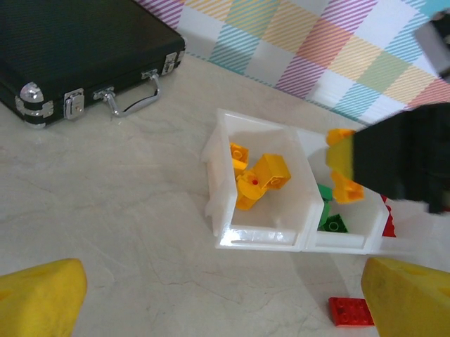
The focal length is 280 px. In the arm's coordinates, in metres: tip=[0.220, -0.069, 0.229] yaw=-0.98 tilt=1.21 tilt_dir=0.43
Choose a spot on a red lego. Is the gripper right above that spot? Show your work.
Red lego: pixel (350, 312)
Going straight down, the gripper lands: below the image
Gap right in the image ≈ 0.258 m
Gap up in the image ≈ 0.056 m
Image right, in the arm's axes = (cos(yaw), sin(yaw)) = (cos(-0.98), sin(-0.98)) = (0.557, -0.830)
Image up, in the arm's axes = (-sin(yaw), cos(yaw)) = (0.830, 0.557)
Move = gap right · image right + gap up · image up = 0.258 · (0.557, -0.830) + 0.056 · (0.830, 0.557) = (0.190, -0.183) m
Target = tip + move = (0.220, -0.069) + (0.190, -0.183) = (0.410, -0.252) m
Length of the move = √(0.190² + (-0.183)²) = 0.264 m
Lined up (within 0.02 m)? 0.264 ≥ 0.02, so no
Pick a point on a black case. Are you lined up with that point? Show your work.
Black case: pixel (69, 52)
Going straight down, the gripper lands: below the image
Gap right in the image ≈ -0.148 m
Gap up in the image ≈ 0.307 m
Image right, in the arm's axes = (cos(yaw), sin(yaw)) = (cos(-0.98), sin(-0.98)) = (0.557, -0.830)
Image up, in the arm's axes = (-sin(yaw), cos(yaw)) = (0.830, 0.557)
Move = gap right · image right + gap up · image up = -0.148 · (0.557, -0.830) + 0.307 · (0.830, 0.557) = (0.172, 0.294) m
Target = tip + move = (0.220, -0.069) + (0.172, 0.294) = (0.392, 0.225) m
Length of the move = √(0.172² + 0.294²) = 0.341 m
Lined up (within 0.02 m)? 0.341 ≥ 0.02, so no
